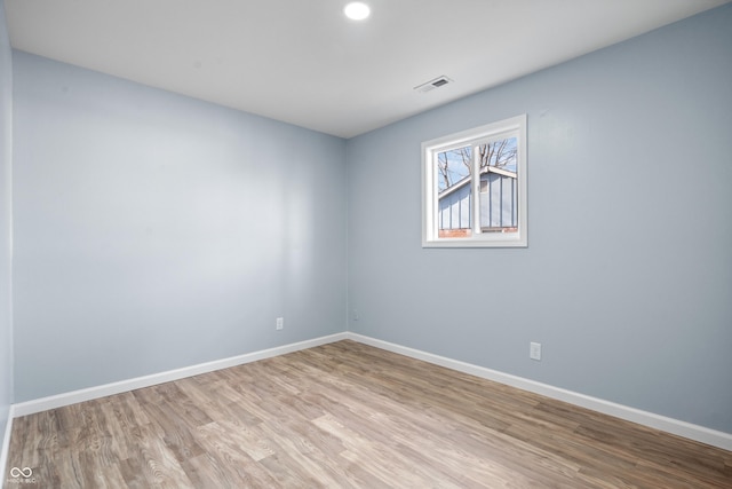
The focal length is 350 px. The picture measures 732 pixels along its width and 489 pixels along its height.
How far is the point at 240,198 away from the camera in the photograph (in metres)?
3.61

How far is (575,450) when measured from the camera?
2010mm

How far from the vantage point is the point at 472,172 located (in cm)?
333

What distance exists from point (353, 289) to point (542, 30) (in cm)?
324

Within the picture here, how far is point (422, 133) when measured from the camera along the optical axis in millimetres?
3688

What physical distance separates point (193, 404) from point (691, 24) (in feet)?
13.7

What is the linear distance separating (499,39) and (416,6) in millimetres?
685

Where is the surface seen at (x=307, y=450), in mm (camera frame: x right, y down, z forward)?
(-343, 1198, 2031)

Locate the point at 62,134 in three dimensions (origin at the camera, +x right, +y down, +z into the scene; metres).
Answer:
(-2.28, -0.82, 2.62)

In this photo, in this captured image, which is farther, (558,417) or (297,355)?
(297,355)

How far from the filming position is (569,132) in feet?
8.64

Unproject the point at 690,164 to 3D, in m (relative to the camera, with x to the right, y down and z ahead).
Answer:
(1.99, -0.49, 2.14)

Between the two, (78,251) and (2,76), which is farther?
(78,251)

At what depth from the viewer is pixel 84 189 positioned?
271 centimetres

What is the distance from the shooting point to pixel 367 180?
430 cm

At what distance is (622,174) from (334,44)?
7.14ft

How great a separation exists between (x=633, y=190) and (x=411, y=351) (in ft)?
8.07

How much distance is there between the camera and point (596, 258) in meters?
2.51

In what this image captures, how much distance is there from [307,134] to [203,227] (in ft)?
5.49

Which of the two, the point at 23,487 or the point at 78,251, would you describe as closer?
the point at 23,487

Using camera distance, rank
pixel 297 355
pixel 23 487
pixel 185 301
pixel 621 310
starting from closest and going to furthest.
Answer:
pixel 23 487, pixel 621 310, pixel 185 301, pixel 297 355

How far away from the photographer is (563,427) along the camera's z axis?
7.41 ft

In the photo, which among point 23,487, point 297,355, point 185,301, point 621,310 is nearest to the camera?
point 23,487
